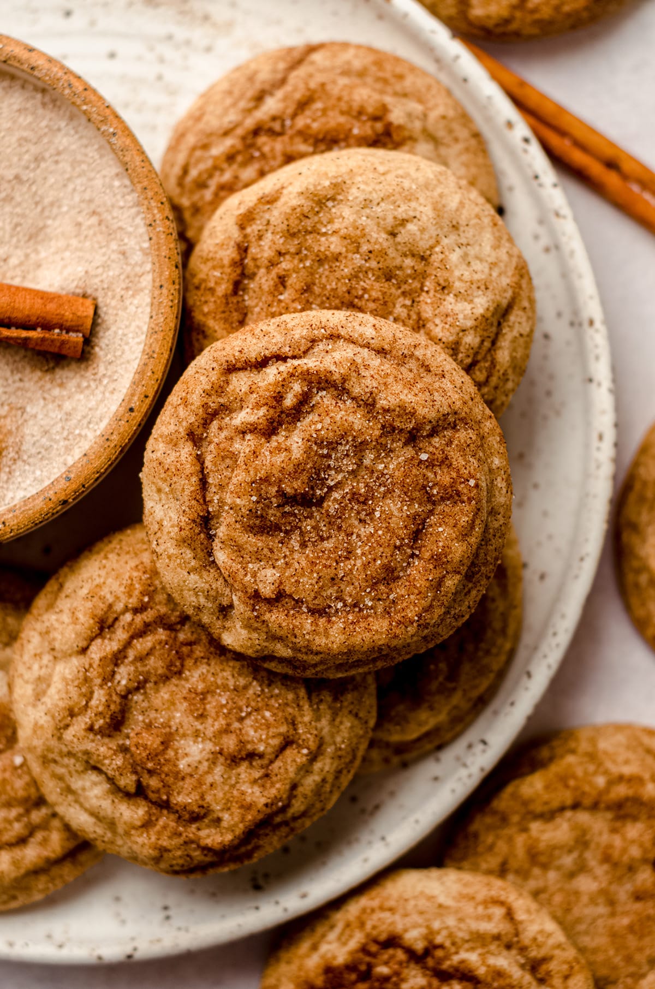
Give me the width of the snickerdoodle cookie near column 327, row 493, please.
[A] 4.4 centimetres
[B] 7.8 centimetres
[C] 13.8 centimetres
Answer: [B]
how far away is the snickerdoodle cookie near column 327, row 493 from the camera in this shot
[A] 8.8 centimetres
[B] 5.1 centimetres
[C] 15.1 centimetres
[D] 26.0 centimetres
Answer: [D]
